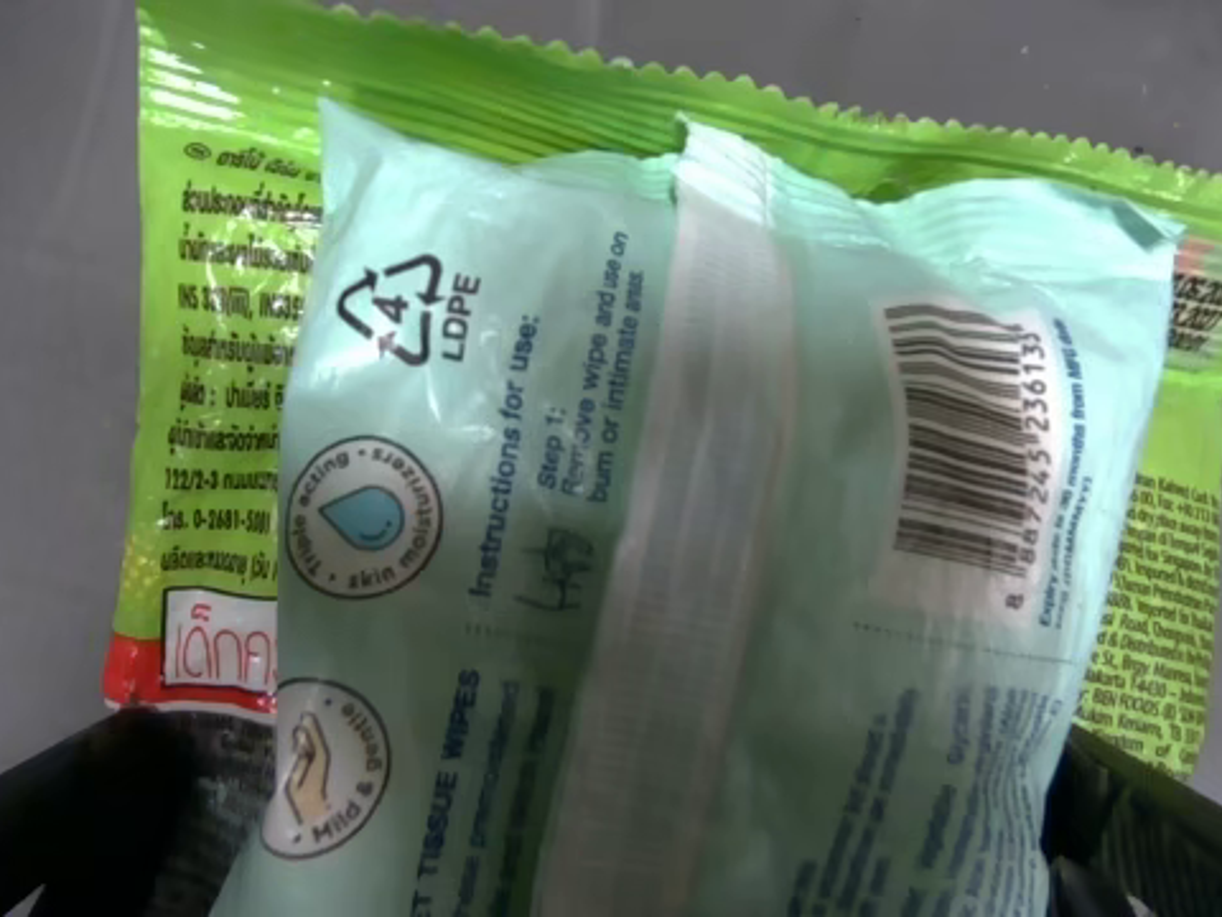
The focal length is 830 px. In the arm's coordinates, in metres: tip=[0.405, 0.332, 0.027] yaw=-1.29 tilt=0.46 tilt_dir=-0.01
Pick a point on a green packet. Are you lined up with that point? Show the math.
Green packet: pixel (512, 100)
Spot straight below the gripper: (577, 753)
Error right in the picture ≈ -0.008 m
Error up in the picture ≈ 0.070 m
Picture right, in the arm's axes = (cos(yaw), sin(yaw)) = (cos(-1.29), sin(-1.29)) = (0.277, -0.961)
Picture up, in the arm's axes = (-sin(yaw), cos(yaw)) = (0.961, 0.277)
Move = error right × picture right + error up × picture up = -0.008 × (0.277, -0.961) + 0.070 × (0.961, 0.277) = (0.065, 0.027) m
Goal = tip + move = (0.405, 0.332) + (0.065, 0.027) = (0.470, 0.359) m
Distance to move = √(0.065² + 0.027²) = 0.070 m
Lined up (within 0.02 m)? 0.070 ≥ 0.02, so no
